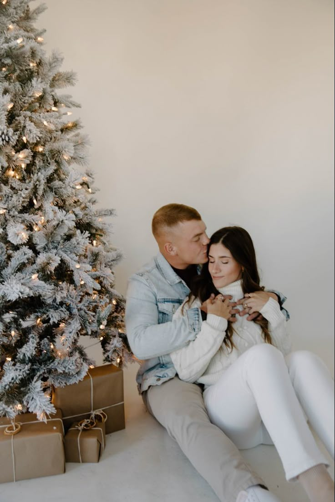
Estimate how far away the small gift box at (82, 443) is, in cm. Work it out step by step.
Edges: (64, 443), (105, 443)
Actual span ~ 14.9 cm
Span in pixels = 105 - 64 = 41 px
Focal length ~ 450 px
Depth = focal length * actual span / span in pixels = 450 * 14.9 / 41 = 163.5 cm
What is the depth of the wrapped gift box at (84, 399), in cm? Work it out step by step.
Edges: (52, 399), (124, 399)
Actual span ~ 28.2 cm
Span in pixels = 124 - 52 = 72 px
Depth = focal length * actual span / span in pixels = 450 * 28.2 / 72 = 176.2 cm
